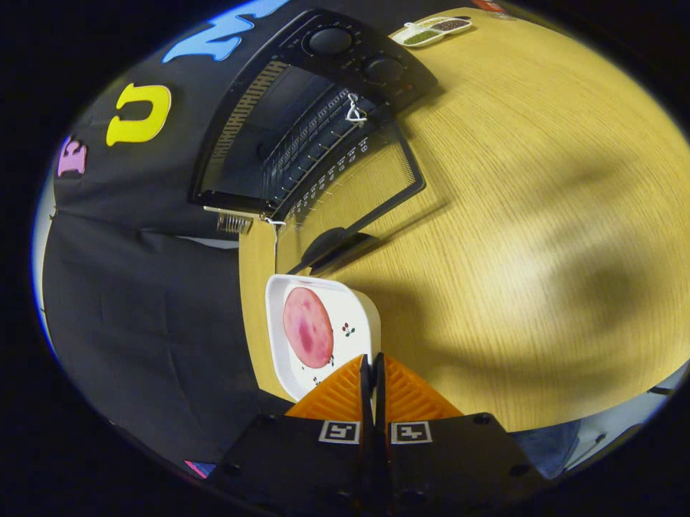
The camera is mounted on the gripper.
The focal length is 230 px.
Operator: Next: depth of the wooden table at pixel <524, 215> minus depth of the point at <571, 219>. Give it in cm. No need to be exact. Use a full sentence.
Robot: Measured from the camera, the wooden table at pixel <524, 215> sits behind the point at <571, 219> by 3cm.
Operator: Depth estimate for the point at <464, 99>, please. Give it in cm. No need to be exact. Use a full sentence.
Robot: The point at <464, 99> has a depth from the camera of 15cm.
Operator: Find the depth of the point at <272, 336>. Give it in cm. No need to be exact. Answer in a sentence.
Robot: The distance between the camera and the point at <272, 336> comes out to 25cm.
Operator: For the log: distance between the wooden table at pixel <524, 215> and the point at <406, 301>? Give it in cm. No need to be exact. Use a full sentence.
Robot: The actual distance between the wooden table at pixel <524, 215> and the point at <406, 301> is close to 13cm.
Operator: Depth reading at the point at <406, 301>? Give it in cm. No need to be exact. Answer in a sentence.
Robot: The distance between the camera and the point at <406, 301> comes out to 20cm.
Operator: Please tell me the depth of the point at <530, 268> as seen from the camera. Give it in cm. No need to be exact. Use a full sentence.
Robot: The point at <530, 268> has a depth from the camera of 12cm.
